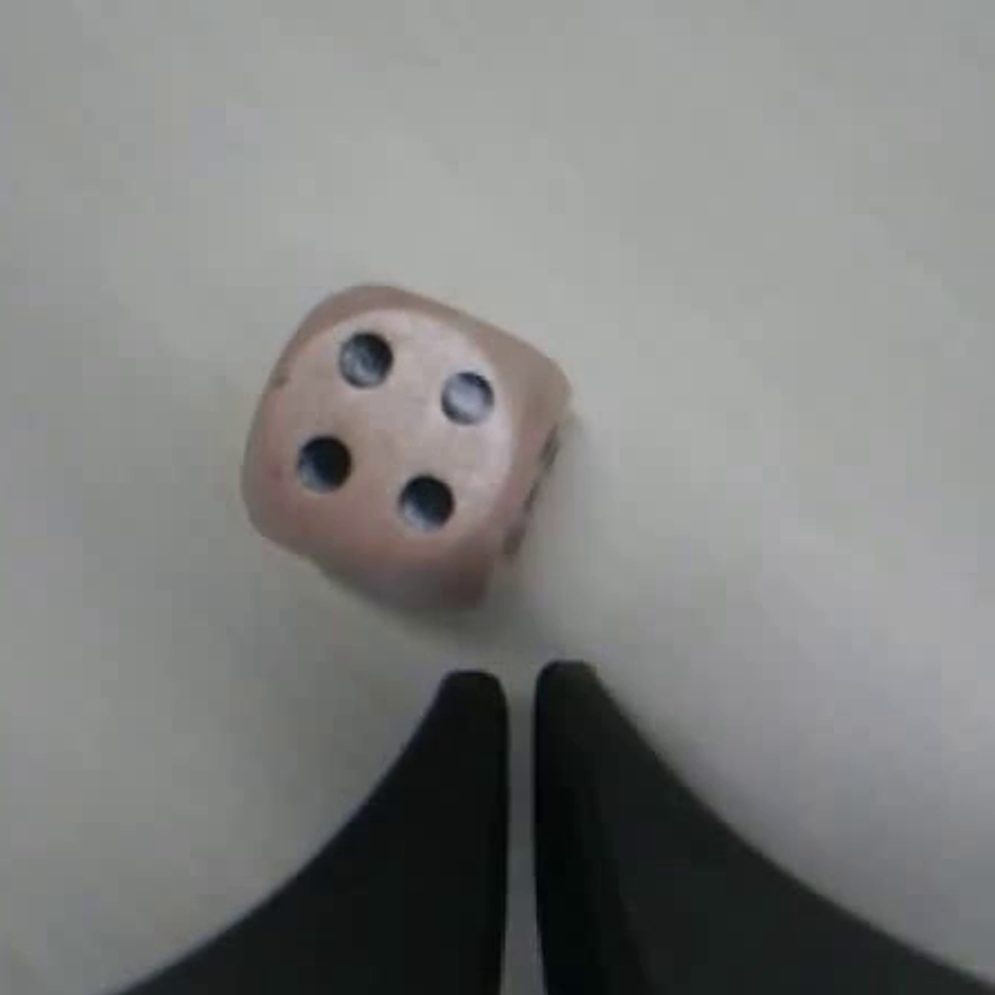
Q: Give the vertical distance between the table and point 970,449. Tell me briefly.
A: Point 970,449 is 0.0 centimeters above the table.
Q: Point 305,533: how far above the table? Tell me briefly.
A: Measured up from the table, point 305,533 is at 2.7 centimeters.
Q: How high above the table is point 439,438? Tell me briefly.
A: Relative to the table, the height of point 439,438 is 2.9 centimeters.
